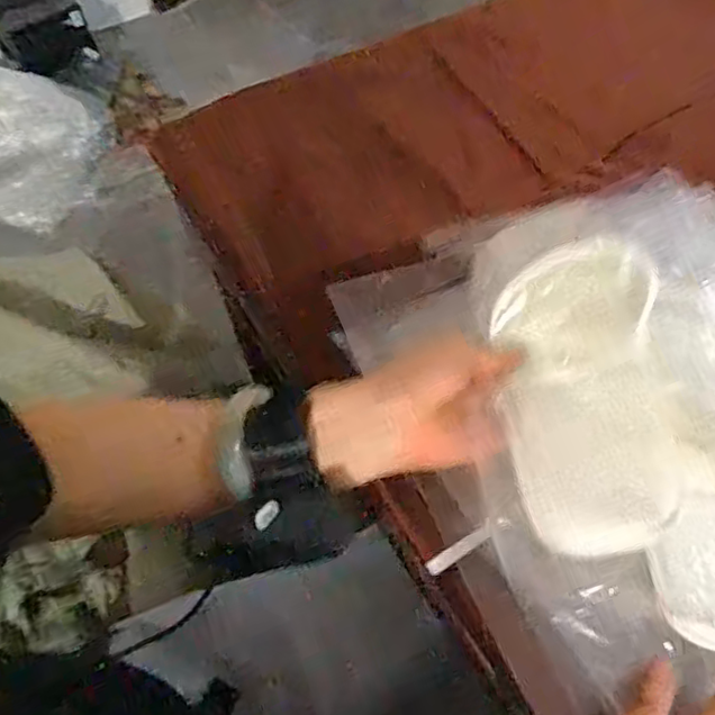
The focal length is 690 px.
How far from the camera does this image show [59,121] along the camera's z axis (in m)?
1.56

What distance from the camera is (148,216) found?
1.76 metres

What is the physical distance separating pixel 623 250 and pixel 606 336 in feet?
0.18

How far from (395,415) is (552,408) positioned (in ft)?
0.35

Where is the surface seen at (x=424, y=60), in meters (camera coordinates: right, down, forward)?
(0.075, -0.318, 0.733)

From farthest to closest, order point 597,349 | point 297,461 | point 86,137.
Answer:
point 86,137
point 597,349
point 297,461

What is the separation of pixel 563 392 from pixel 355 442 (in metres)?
0.14

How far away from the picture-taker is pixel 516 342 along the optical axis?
0.42 meters

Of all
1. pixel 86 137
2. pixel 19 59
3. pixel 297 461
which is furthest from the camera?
pixel 19 59

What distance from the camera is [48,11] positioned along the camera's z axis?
187.2 cm

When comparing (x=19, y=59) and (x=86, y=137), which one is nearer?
(x=86, y=137)

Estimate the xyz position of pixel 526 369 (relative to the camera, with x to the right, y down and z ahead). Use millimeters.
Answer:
(107, 7, 422)

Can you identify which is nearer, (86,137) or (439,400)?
(439,400)

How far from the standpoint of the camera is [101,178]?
1639 mm

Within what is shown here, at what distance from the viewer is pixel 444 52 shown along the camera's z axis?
2.428 feet

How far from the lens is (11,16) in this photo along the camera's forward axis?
1.85 metres

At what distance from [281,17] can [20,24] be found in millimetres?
725

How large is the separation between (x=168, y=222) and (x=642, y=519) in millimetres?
1601

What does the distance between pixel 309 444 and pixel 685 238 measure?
0.34m

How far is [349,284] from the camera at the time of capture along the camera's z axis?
0.53 metres

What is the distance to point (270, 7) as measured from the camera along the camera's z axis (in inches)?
85.19

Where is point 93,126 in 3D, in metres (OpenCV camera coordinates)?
(-0.568, -0.509, 1.597)
